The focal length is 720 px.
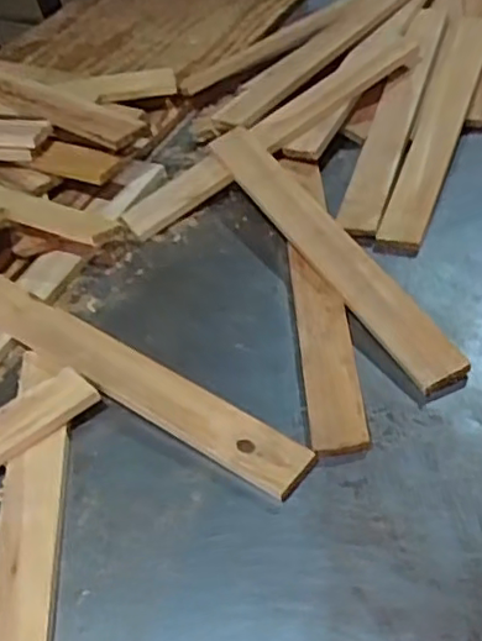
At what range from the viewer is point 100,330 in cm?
89.0

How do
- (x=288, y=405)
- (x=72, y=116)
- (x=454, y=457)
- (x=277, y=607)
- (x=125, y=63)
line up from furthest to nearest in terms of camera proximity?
(x=125, y=63) → (x=72, y=116) → (x=288, y=405) → (x=454, y=457) → (x=277, y=607)

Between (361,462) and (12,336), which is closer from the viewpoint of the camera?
(361,462)

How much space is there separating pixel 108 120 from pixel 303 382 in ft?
1.720

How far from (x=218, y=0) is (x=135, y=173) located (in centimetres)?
44.8

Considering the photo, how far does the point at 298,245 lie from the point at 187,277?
15.3 cm

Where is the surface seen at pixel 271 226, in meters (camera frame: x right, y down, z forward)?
(0.043, -0.123, 0.971)

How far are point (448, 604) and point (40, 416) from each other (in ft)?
1.509

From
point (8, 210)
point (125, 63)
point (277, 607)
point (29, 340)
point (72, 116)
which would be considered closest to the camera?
point (277, 607)

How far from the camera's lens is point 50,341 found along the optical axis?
882 millimetres

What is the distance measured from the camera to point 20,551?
685mm

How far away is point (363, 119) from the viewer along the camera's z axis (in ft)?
3.433

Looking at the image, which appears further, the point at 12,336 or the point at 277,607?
the point at 12,336

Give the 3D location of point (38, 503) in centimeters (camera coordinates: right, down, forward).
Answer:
(-20.1, 18.6, 73.9)

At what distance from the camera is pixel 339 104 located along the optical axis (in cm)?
100.8

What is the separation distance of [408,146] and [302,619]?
61.3 cm

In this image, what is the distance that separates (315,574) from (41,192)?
712 millimetres

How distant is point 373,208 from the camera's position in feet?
3.051

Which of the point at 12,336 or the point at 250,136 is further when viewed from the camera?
the point at 250,136

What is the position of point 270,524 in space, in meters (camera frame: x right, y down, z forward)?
(0.028, 0.198, 0.680)

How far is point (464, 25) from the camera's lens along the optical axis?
1.055 metres

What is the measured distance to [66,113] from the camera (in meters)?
1.120

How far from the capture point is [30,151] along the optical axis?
1.096m
